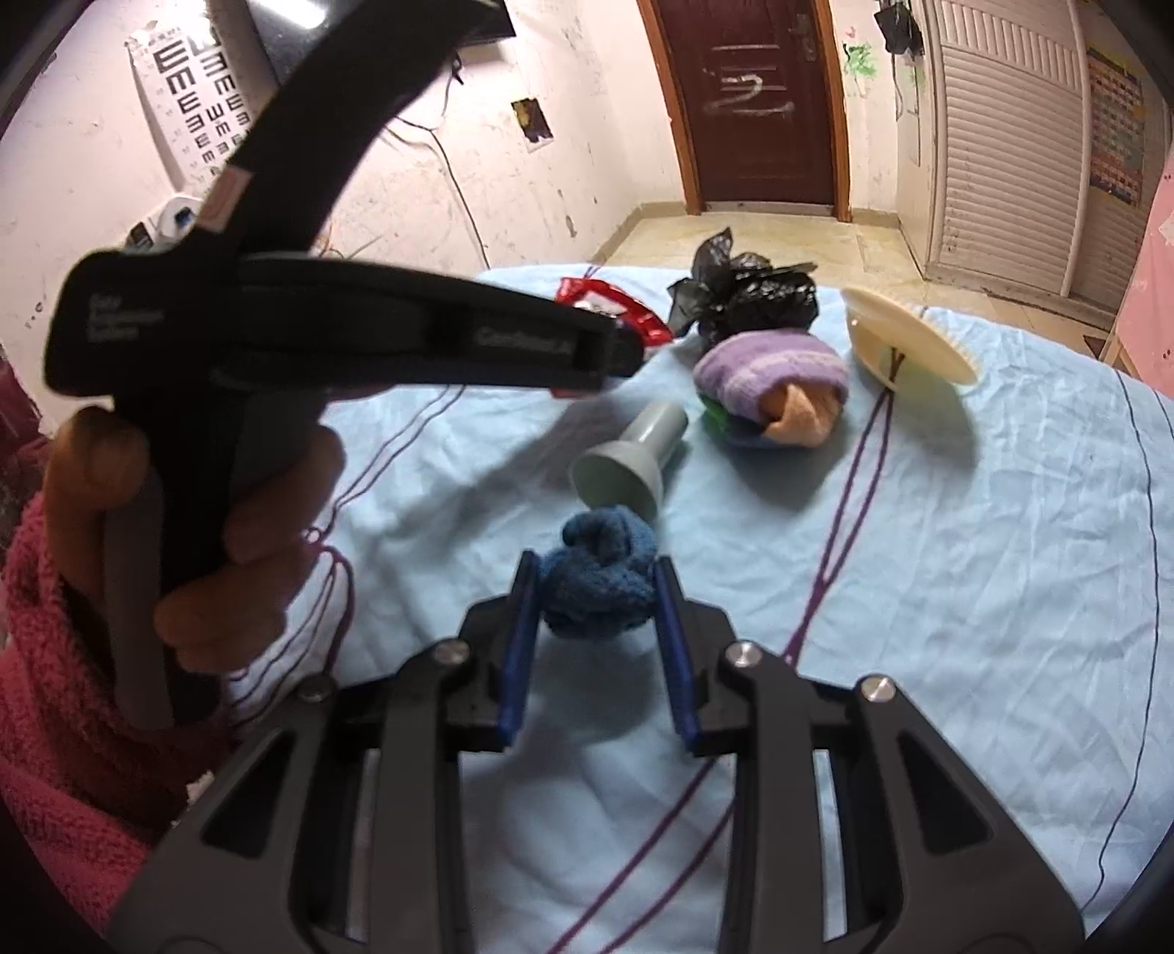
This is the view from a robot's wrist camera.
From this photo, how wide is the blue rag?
1.1 inches
